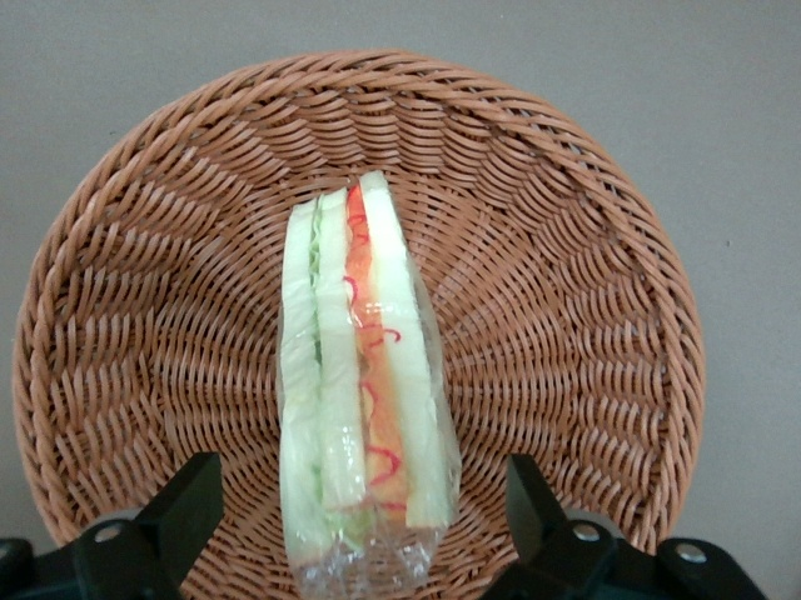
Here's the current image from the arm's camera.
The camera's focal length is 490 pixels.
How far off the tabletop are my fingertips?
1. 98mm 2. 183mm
1. 98mm
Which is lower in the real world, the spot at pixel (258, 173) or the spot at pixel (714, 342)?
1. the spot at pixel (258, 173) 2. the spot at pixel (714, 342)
2. the spot at pixel (714, 342)
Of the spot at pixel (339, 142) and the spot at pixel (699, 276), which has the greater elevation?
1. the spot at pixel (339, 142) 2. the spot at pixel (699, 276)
1. the spot at pixel (339, 142)
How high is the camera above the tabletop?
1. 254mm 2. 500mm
1. 254mm
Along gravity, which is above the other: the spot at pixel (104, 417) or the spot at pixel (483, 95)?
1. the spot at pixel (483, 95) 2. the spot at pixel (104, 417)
1. the spot at pixel (483, 95)
